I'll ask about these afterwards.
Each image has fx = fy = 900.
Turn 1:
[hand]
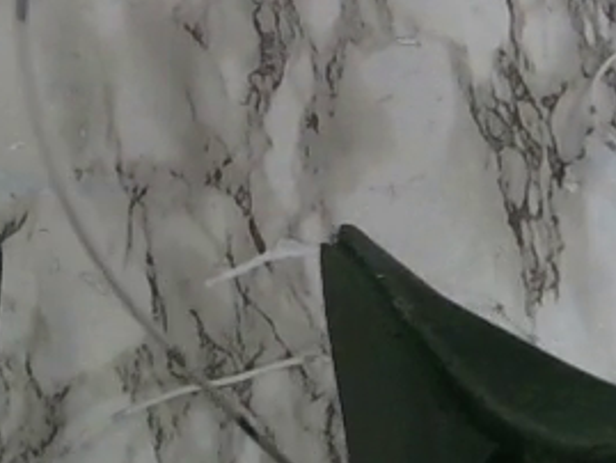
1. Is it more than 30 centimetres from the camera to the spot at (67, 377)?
No.
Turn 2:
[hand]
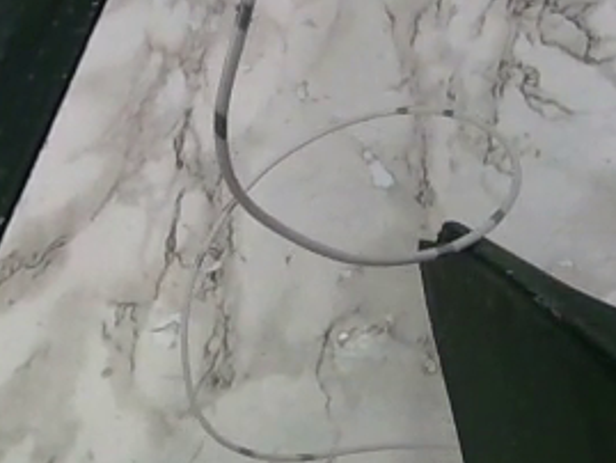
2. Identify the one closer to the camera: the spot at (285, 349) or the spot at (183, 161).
spot at (285, 349)
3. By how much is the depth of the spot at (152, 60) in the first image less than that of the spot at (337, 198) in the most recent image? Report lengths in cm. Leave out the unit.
12.8
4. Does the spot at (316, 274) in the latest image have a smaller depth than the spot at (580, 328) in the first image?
No.
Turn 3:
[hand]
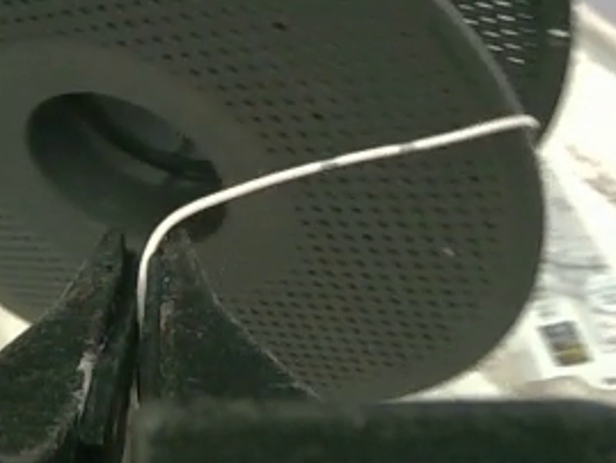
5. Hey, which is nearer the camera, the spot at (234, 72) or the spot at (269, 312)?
spot at (234, 72)
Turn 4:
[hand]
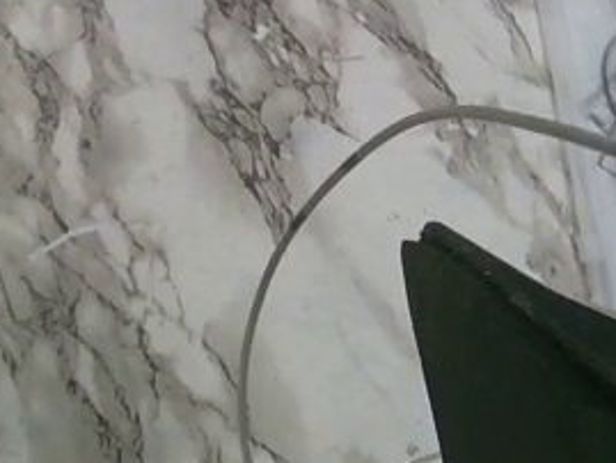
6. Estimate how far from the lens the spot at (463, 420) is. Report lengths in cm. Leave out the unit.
12.6
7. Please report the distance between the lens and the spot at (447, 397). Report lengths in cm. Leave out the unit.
13.4
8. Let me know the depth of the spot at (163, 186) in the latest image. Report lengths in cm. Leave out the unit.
32.0
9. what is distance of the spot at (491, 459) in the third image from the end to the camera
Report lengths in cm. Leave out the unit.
12.3
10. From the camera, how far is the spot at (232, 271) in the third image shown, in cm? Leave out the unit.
23.4
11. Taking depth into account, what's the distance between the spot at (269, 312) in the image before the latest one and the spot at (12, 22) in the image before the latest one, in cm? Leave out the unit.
10.3
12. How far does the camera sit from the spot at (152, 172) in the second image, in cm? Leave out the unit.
36.6
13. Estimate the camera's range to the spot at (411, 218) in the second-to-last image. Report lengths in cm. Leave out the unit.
20.1
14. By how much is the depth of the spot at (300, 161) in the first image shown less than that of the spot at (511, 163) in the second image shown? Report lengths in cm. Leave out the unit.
10.3
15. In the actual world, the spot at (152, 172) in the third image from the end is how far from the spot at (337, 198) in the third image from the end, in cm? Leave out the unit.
8.1
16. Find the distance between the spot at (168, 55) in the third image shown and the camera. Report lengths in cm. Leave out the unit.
17.9
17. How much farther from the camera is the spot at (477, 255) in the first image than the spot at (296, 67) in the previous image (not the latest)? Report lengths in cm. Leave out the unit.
6.7
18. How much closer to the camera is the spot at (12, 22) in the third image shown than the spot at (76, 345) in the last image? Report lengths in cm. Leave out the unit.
10.6
